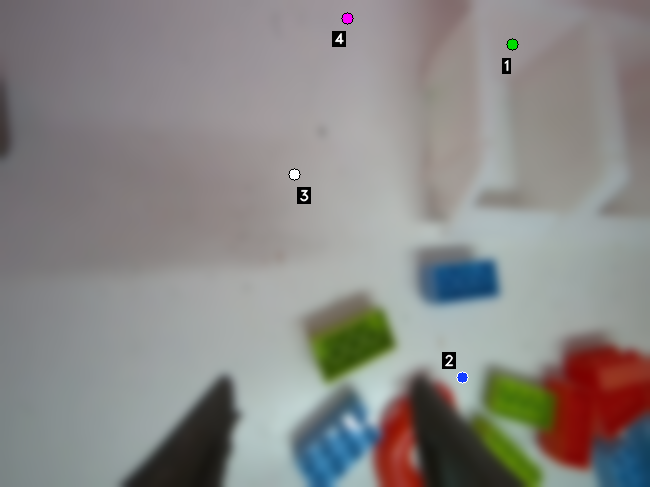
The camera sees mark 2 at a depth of 25.7 cm.
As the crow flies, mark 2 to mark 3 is 23.3 cm.
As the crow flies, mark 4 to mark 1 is 15.7 cm.
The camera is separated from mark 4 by 26.7 cm.
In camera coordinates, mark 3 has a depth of 24.1 cm.
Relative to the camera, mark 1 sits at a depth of 25.3 cm.
